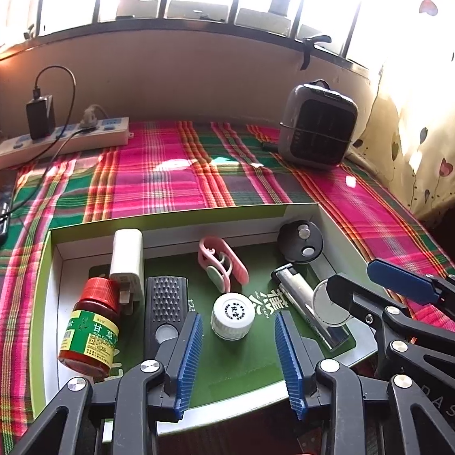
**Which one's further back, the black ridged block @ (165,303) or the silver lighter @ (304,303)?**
silver lighter

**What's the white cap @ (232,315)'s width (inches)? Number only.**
1

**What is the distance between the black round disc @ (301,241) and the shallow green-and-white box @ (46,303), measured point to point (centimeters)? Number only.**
21

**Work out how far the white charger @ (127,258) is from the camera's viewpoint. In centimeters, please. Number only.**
15

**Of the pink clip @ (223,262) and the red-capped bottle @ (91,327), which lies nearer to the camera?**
red-capped bottle

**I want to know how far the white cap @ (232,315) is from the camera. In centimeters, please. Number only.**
15

